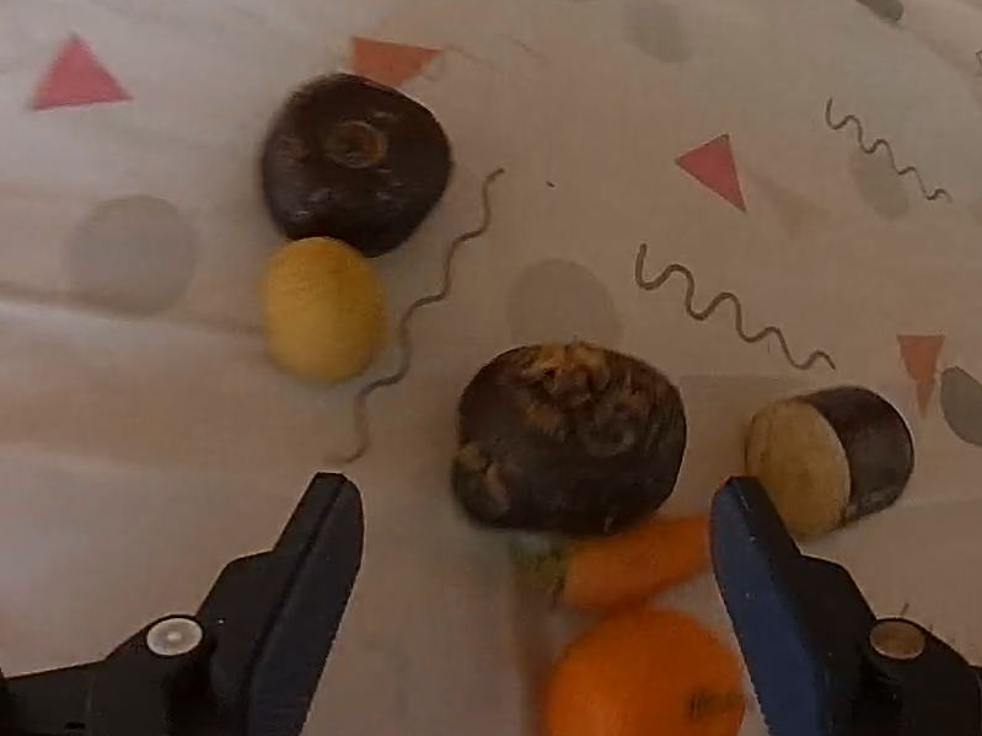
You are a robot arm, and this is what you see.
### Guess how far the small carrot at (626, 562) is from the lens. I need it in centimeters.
I'd estimate 14.4 cm.

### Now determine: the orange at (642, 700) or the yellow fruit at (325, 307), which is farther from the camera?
My answer is the yellow fruit.

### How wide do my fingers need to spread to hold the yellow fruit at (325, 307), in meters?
Roughly 0.025 m.

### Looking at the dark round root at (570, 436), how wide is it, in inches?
Around 1.8 in, I'd say.

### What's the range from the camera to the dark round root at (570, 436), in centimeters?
About 14.0 cm.

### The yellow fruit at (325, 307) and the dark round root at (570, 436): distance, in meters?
It's about 0.053 m.

